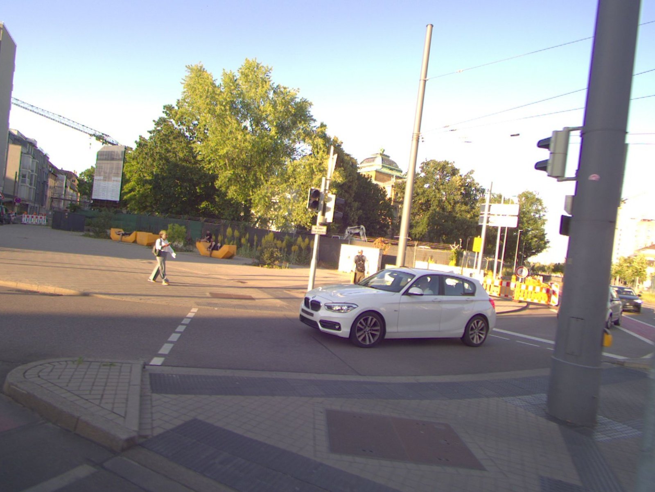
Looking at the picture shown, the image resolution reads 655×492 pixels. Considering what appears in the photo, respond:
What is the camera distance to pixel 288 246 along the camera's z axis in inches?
1212

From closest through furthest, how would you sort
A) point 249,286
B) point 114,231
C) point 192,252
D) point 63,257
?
point 249,286 < point 63,257 < point 192,252 < point 114,231

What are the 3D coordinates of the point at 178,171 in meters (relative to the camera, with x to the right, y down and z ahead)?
(-18.63, -8.82, 49.99)

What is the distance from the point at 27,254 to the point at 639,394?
64.3ft

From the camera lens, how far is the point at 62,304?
7.93 m

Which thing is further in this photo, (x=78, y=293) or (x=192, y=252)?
(x=192, y=252)

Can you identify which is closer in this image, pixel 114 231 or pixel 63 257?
pixel 63 257

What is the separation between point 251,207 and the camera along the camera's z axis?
159 feet

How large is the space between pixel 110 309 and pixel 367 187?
61691 millimetres

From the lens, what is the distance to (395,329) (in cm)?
724

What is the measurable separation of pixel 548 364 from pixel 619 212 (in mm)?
4017

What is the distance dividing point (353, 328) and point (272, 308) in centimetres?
444

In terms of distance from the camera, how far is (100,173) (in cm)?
4650

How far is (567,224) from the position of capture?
488cm

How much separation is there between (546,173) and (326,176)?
41.2 metres

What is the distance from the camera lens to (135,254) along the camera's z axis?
23550 millimetres

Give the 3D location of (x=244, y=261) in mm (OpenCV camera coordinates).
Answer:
(-5913, 1035, 28309)

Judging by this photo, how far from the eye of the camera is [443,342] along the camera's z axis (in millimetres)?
8721

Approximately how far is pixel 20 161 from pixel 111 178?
47.5 metres

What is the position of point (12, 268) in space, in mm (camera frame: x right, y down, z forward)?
(-9133, 634, 11430)

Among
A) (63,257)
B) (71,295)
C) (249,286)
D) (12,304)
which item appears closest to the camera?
(12,304)

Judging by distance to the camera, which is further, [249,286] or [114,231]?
[114,231]

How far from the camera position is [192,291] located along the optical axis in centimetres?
1204
